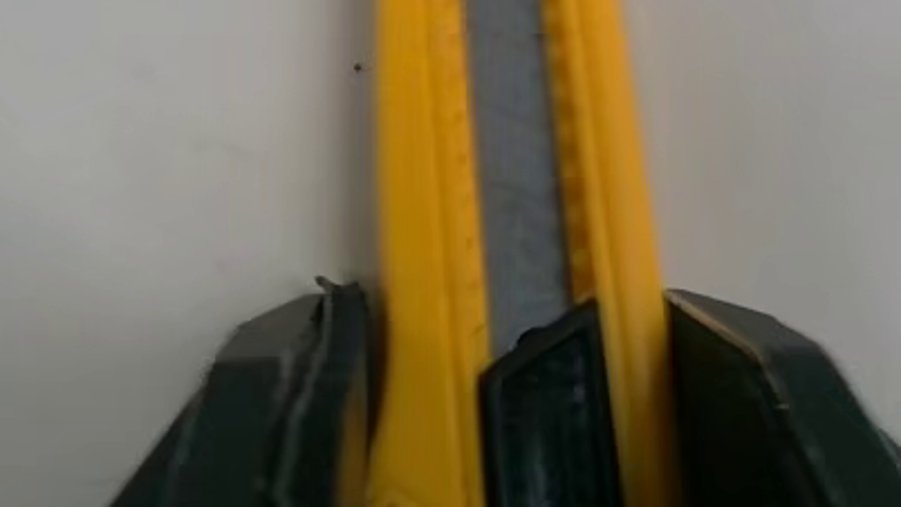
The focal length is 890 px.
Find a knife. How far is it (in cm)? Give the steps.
Pixel: (523, 196)
Edges: (382, 282), (660, 282)
Span in the image = 660 - 382 = 278 px
True span ≈ 3.1 cm
Depth = focal length × true span / span in the image = 890 × 3.1 / 278 = 9.9 cm
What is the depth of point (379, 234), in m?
0.103
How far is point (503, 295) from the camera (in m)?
0.096
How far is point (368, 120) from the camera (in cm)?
10.3
